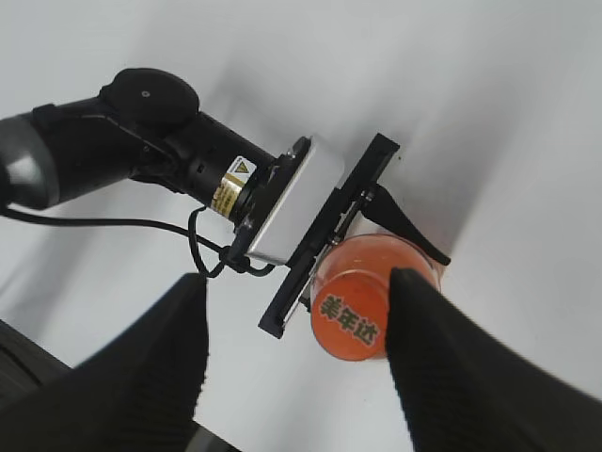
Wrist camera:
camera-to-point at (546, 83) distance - 0.414m
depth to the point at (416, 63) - 0.445m
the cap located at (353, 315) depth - 0.198m
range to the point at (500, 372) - 0.074m
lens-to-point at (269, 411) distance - 0.471m
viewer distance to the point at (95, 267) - 0.526m
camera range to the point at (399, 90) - 0.449m
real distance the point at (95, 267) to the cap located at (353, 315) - 0.417m
